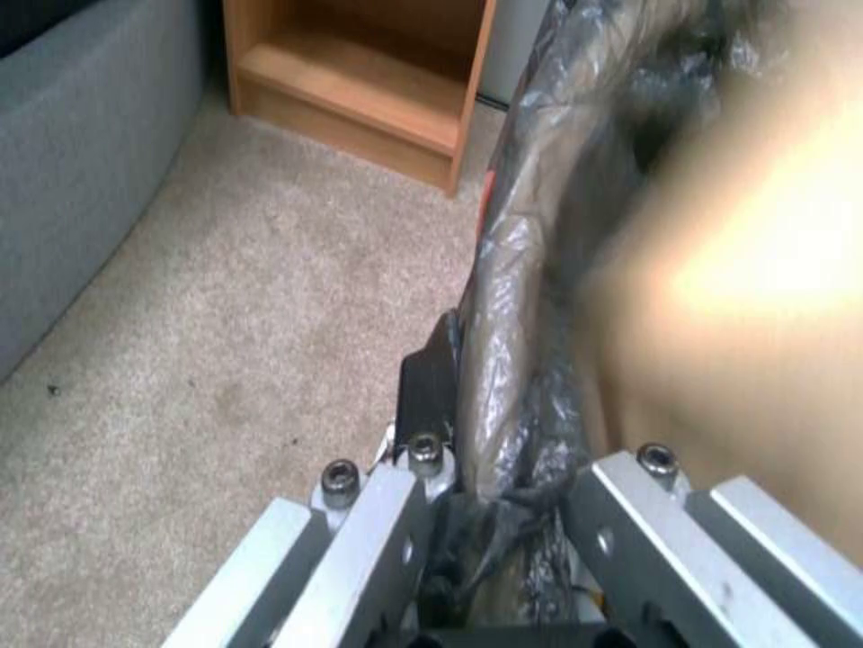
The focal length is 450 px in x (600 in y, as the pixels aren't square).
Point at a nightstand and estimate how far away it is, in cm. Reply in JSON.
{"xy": [360, 99], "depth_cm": 71.8}
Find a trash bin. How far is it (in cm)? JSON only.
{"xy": [512, 297], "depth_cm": 11.3}
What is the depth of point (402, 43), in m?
0.852
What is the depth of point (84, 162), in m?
0.446
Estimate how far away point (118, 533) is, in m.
0.380
